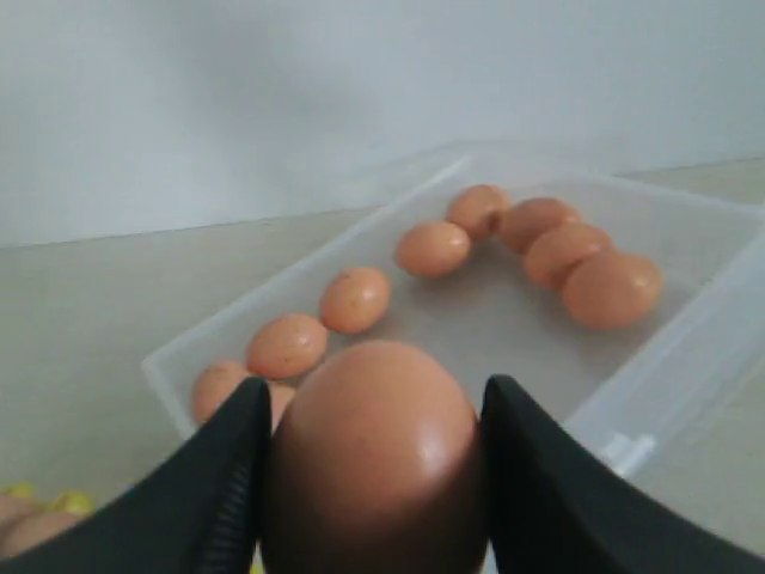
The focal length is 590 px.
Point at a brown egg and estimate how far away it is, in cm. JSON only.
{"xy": [375, 490], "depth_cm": 9.0}
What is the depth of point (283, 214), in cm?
63.5
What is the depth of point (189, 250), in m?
0.64
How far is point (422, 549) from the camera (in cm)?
9.0
